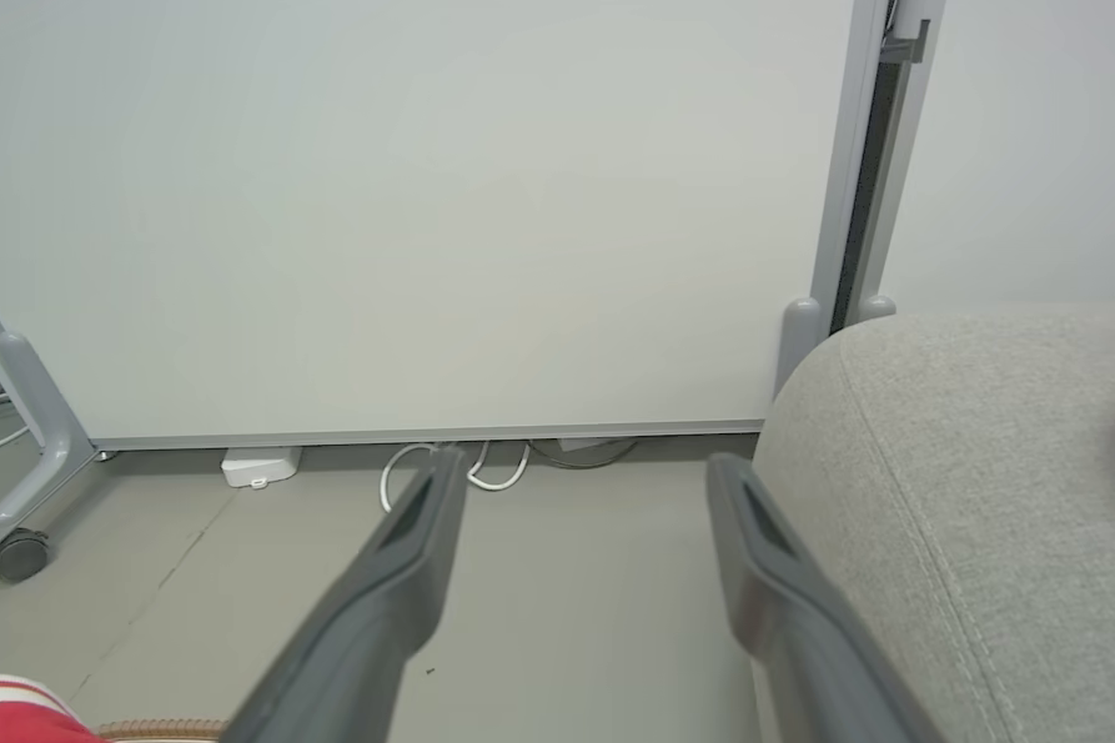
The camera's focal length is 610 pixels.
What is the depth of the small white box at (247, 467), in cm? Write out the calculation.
Physical size ≈ 9.9 cm
Edges: (221, 469), (296, 466)
Size in pixels = √((296 - 221)² + (469 - 466)²) = 75 px
Distance = focal length · physical size / size in pixels = 610 · 9.9 / 75 = 80.5 cm
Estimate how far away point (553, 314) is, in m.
0.690
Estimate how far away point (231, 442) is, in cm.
81.4
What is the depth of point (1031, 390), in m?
0.296
